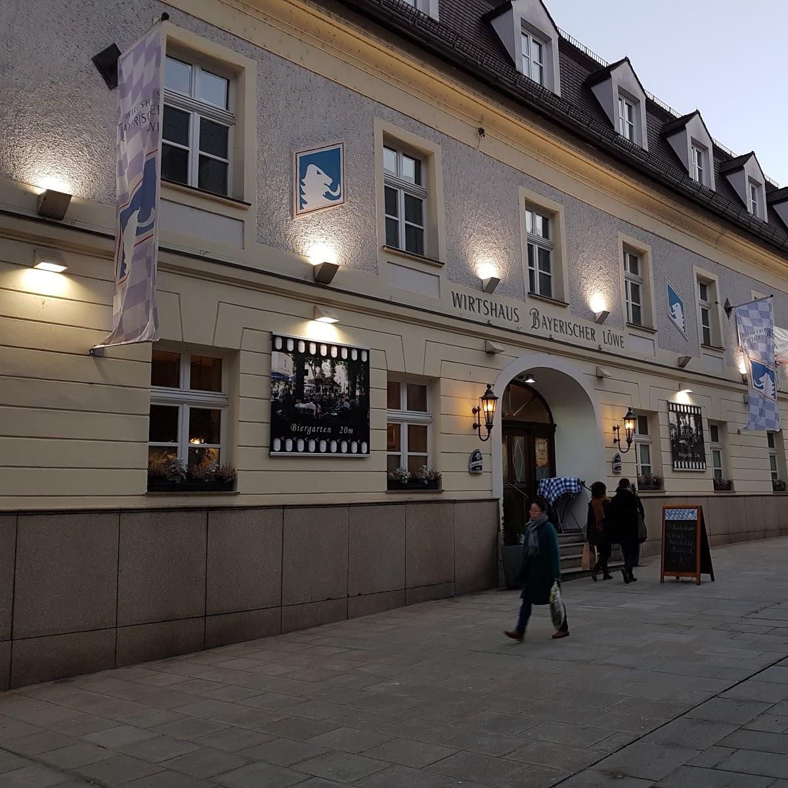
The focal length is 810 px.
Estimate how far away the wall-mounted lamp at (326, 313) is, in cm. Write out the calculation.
Endpoints: (313, 312), (340, 318)
True size: about 36.7 cm
Apparent size = sqrt((340 - 313)^2 + (318 - 312)^2) = 28 px
Distance = focal length * true size / apparent size = 810 * 36.7 / 28 = 1061.7 cm
